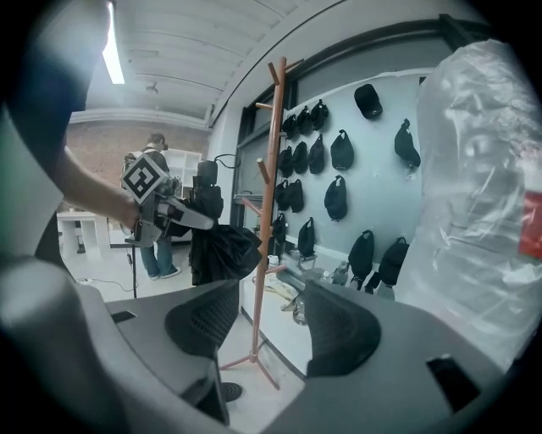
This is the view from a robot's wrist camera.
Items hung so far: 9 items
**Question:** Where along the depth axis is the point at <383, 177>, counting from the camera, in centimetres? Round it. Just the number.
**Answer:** 55

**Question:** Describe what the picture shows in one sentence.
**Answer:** A fisheye view past a gripper's jaws shows a wooden coat stand in a bright room, with black items hanging on a pale wall, a clear plastic-wrapped object on the right, and another gripper with a square black-and-white marker on the left.

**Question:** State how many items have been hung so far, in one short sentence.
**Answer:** So far, 9 items have been hung.

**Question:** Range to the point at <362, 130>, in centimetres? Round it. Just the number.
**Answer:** 60

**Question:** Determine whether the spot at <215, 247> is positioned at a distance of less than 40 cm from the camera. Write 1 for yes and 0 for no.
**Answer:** 1

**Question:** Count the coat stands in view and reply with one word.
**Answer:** One

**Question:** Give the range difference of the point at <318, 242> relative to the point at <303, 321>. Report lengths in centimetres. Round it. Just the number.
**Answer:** 27

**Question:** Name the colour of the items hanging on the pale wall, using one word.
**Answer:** Black

